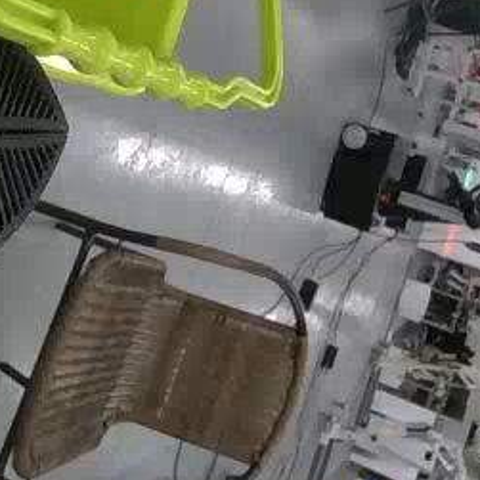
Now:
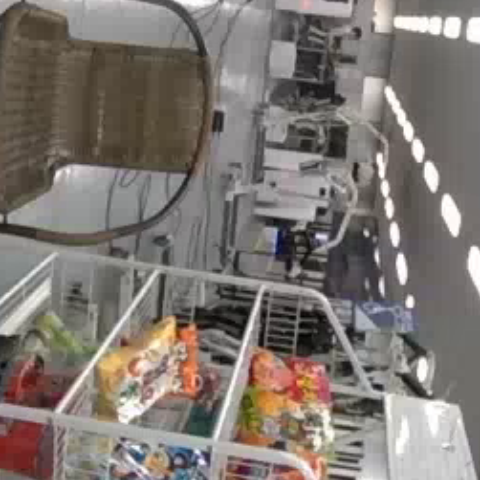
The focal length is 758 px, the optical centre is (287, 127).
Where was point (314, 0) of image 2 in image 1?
[458, 248]
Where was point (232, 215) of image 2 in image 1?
[322, 460]
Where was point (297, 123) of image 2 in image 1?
[415, 372]
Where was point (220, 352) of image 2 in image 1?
out of view
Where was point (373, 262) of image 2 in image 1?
out of view
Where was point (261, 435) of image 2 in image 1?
out of view
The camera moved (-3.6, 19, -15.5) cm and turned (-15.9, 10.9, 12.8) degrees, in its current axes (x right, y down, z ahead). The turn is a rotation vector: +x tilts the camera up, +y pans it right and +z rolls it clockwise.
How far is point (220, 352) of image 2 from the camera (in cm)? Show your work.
Same point in image 1: out of view, so can't triangulate
Estimated depth ~ 375.9 cm
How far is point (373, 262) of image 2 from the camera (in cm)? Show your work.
Same point in image 1: out of view, so can't triangulate
Estimated depth ~ 1114.5 cm
